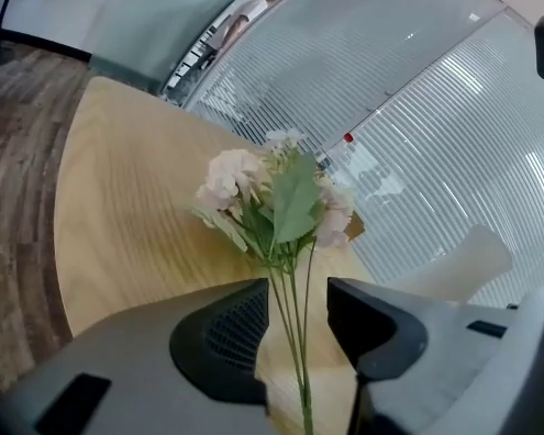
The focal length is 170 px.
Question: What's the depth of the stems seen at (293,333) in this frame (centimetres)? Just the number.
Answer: 15.9

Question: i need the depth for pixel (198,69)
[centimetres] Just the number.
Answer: 119.9

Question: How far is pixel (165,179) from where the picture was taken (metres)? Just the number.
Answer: 0.157

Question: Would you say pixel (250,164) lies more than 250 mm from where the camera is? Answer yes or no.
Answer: no

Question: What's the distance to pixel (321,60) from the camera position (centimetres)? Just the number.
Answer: 53.7

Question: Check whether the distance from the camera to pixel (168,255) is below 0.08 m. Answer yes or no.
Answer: no

